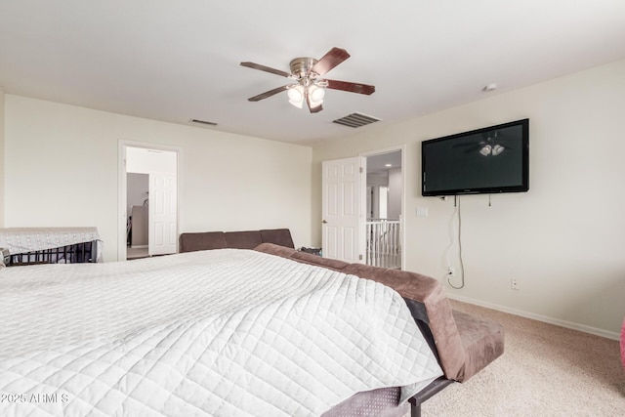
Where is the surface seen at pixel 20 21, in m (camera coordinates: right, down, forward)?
(-1.95, -1.25, 1.90)

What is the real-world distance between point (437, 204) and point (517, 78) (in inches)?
62.5

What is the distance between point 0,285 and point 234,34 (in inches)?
76.4

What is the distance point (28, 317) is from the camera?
868 millimetres

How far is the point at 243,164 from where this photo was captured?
15.7 feet

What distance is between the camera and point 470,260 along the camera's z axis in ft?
11.1

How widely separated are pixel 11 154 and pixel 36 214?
0.69m

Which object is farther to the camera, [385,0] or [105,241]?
[105,241]

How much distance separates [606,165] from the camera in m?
2.49

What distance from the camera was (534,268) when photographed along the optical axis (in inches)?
115

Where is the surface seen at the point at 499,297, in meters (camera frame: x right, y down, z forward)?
(2.09, 0.99, 3.17)

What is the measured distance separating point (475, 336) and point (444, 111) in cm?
299

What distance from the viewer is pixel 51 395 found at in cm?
61

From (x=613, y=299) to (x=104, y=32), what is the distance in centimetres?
459

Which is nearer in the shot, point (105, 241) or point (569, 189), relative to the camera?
point (569, 189)

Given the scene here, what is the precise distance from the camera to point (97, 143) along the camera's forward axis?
359cm

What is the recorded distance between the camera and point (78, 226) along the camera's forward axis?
3.46 metres

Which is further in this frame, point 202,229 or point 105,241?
point 202,229

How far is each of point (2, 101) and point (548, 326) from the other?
6017 mm

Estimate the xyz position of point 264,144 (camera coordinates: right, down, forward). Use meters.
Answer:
(-0.86, -1.14, 5.02)

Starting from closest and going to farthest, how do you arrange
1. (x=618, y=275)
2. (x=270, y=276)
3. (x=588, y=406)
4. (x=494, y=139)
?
(x=270, y=276) < (x=588, y=406) < (x=618, y=275) < (x=494, y=139)

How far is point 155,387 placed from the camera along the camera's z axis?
0.70m

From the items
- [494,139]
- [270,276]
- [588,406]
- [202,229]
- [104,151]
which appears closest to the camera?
[270,276]
